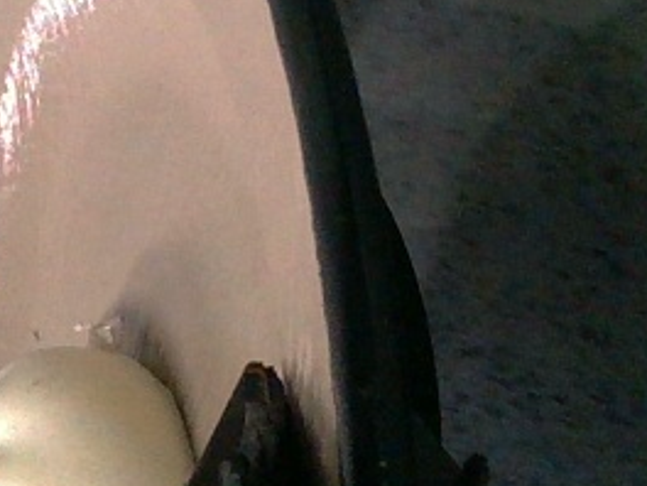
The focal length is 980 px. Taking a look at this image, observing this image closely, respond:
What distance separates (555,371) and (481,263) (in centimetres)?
2.6

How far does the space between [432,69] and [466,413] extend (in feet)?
0.230

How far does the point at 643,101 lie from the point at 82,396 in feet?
0.326

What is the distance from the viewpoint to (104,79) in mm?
180

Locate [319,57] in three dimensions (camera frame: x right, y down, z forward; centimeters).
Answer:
(0.0, -1.5, 7.8)

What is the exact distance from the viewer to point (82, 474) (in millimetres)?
138

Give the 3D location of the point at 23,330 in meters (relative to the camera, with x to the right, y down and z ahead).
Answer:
(-0.071, 0.021, 0.225)

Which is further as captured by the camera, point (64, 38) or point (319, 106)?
point (64, 38)

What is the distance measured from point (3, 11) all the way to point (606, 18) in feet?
0.406

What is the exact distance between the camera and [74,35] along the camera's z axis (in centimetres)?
18.5

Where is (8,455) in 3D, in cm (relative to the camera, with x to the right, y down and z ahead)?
(-4.6, 3.1, 14.1)

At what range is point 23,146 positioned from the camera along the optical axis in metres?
0.216

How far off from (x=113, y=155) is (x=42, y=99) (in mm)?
34

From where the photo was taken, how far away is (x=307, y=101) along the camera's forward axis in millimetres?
77

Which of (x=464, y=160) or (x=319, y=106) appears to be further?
(x=464, y=160)

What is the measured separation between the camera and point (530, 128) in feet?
0.596

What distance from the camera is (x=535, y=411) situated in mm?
178

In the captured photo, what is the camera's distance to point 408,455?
0.242 feet

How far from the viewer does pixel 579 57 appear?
0.172 metres

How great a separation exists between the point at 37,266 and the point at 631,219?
0.421 ft
